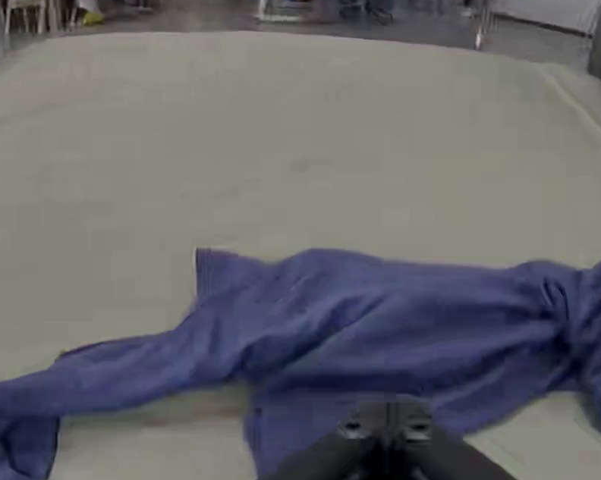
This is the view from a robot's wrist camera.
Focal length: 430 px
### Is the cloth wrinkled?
Yes, the cloth is wrinkled and bunched up.

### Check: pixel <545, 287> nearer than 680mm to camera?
yes

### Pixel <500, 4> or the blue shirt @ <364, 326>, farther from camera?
pixel <500, 4>

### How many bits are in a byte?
Eight bits

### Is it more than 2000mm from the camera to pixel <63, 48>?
no

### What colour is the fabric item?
The fabric item is blue-purple.

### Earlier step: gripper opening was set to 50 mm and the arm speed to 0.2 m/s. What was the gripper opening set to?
The gripper opening was set to 50 mm.

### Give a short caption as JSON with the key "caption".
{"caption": "A rumpled garment lying on a pale surface in front of a gripper"}

